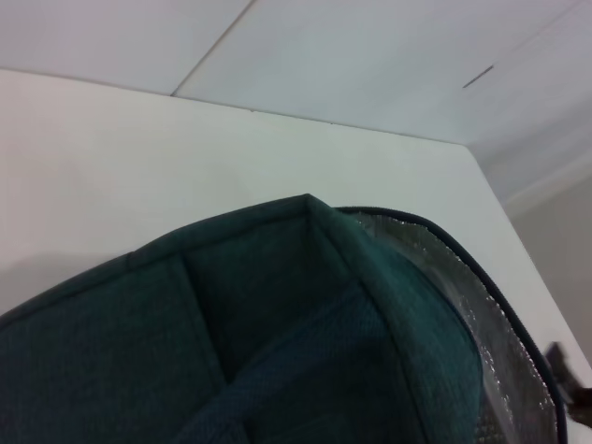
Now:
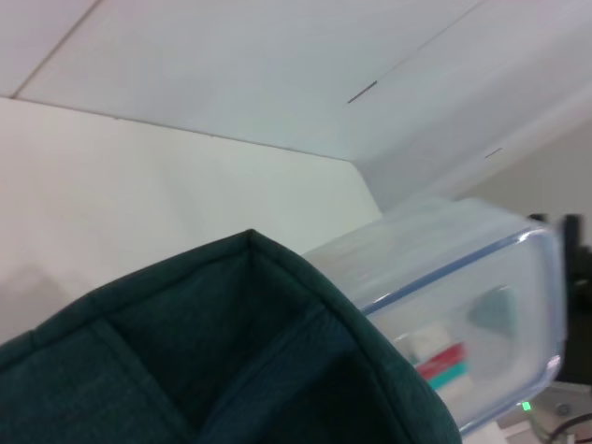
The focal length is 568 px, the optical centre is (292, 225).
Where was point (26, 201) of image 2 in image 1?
[185, 181]
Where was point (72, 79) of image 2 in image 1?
[219, 78]
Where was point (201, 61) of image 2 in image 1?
[326, 56]
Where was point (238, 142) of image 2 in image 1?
[355, 129]
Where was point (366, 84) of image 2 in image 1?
[481, 69]
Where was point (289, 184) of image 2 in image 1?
[403, 168]
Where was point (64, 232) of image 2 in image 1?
[214, 207]
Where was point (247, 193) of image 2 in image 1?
[363, 175]
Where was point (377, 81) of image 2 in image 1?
[493, 66]
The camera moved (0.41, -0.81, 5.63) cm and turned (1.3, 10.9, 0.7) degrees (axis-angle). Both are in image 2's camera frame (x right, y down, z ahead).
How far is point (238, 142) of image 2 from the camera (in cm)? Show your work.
Match in image 1: (355, 129)
Lens distortion: small
Corrected for the turn = (355, 129) rotated by (-1.3, -10.9, -0.7) degrees = (245, 142)
Shift in x = 245 - 238 = 7 px, too small to triangulate
Depth by eye ~ 66.3 cm
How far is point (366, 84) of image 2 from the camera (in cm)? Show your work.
Match in image 1: (481, 69)
Lens distortion: small
Corrected for the turn = (481, 69) rotated by (-1.3, -10.9, -0.7) degrees = (364, 88)
Shift in y = 88 - 84 = 4 px, too small to triangulate
Depth by eye ~ 66.9 cm
